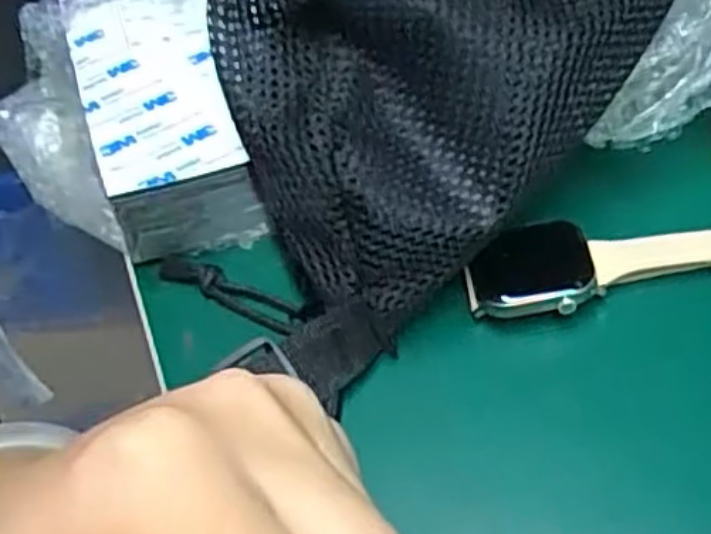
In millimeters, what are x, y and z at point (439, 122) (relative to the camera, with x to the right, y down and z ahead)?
(26, -45, 264)

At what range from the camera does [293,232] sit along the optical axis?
27.0 cm

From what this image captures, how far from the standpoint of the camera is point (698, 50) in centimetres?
29.3

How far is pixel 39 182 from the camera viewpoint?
0.354m

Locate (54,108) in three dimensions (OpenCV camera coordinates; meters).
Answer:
(-0.120, -0.065, 0.366)

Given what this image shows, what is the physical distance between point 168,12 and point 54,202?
92 millimetres

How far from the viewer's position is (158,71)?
347mm

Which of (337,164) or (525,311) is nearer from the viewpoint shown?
(337,164)

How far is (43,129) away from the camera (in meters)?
0.363

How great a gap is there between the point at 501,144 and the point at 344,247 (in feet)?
0.191

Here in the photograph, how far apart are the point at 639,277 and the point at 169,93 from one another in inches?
7.48

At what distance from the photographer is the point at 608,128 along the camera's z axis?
29.3cm

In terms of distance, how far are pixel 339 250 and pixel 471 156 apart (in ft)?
0.165

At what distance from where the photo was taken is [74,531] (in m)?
0.115

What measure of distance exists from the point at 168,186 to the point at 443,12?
11.5 cm

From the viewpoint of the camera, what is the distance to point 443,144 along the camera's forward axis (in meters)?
0.264

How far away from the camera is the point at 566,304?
274mm

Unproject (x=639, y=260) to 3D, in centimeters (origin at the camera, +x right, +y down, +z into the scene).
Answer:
(9.7, -0.2, 28.2)
